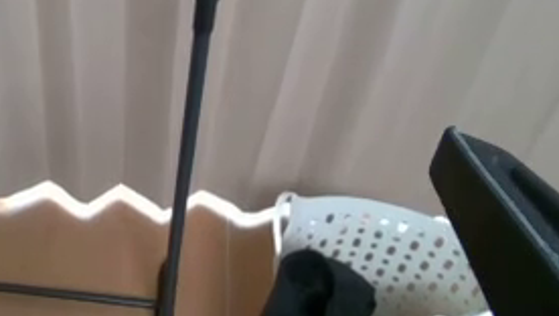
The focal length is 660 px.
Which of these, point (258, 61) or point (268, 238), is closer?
point (258, 61)

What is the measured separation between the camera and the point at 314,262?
1051mm

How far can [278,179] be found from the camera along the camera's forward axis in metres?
1.550

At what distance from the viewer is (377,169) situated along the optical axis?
1529 mm

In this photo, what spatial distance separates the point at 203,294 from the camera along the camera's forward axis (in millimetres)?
1433

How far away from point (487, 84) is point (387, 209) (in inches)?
12.50

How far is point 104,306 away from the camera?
4.430 ft

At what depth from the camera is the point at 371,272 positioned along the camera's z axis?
1415 mm

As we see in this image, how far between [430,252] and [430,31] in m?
0.414

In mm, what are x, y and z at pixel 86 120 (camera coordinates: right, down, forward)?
(-412, -82, 1374)

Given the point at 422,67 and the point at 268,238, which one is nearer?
the point at 422,67

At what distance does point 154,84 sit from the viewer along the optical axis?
1337 mm

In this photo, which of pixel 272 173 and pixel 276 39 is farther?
pixel 272 173

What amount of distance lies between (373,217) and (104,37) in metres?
0.622

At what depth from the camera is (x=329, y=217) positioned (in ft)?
4.209

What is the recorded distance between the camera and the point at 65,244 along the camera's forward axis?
1447 mm

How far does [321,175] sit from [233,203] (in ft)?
0.730

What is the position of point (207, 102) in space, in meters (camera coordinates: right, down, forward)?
(-0.152, -0.117, 1.391)

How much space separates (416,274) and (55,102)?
0.815 meters

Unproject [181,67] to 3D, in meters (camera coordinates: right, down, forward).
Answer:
(-0.194, -0.178, 1.299)

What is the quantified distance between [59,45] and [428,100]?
0.738m
